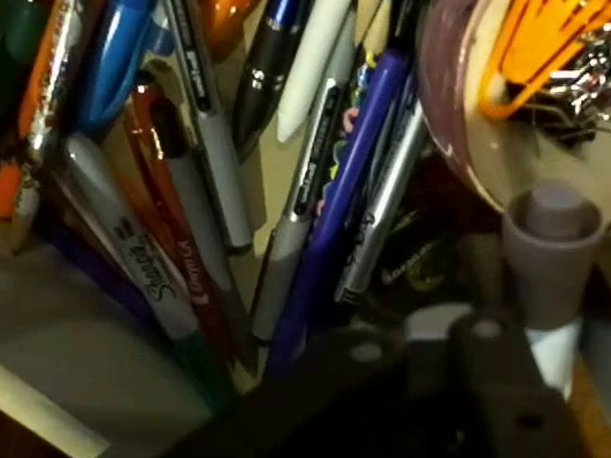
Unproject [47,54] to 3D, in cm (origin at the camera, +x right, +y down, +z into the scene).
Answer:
(-7.1, -4.9, 24.2)

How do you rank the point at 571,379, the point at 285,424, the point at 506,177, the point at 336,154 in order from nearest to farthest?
the point at 285,424
the point at 571,379
the point at 506,177
the point at 336,154

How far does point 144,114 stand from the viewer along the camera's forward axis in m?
0.26

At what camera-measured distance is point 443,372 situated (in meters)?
0.12

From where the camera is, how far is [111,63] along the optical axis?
250 millimetres

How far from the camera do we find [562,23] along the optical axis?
0.756ft

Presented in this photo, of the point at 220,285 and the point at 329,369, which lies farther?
the point at 220,285

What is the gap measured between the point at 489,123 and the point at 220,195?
92mm

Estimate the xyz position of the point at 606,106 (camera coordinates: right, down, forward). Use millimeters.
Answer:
(94, -38, 256)

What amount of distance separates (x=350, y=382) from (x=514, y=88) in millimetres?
158

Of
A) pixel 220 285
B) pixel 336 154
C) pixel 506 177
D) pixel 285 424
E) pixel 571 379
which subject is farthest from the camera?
pixel 220 285

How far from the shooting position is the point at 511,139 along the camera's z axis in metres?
0.25

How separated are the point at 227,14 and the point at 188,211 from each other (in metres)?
0.07

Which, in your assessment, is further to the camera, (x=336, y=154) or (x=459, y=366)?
(x=336, y=154)

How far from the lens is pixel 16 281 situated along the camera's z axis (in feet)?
0.86

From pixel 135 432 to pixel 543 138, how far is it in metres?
0.16

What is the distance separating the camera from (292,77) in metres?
0.26

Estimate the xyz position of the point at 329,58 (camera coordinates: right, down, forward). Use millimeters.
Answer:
(8, -52, 257)

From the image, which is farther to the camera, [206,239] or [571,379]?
[206,239]

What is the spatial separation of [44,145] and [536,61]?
0.14 m

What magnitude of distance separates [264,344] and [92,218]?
0.290 feet

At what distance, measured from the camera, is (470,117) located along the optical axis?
219 mm

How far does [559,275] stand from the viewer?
149 millimetres
